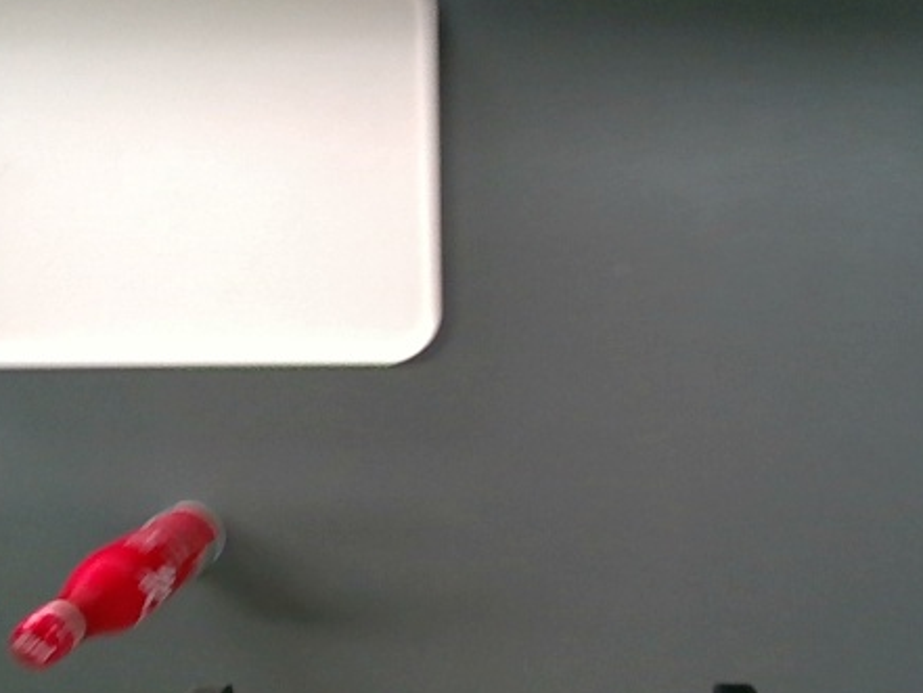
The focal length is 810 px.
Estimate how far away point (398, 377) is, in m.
0.584
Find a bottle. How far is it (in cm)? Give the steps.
Position in the image: (120, 580)
Endpoints: (88, 556), (141, 620)
Span in pixels = sqrt((141 - 88)^2 + (620 - 556)^2) = 83 px
Real span ≈ 5.3 cm
Depth = focal length * real span / span in pixels = 810 * 5.3 / 83 = 51.7 cm
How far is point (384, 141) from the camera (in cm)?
55.8
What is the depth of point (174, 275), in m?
0.577
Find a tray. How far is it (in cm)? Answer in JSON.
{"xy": [164, 162], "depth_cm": 56.5}
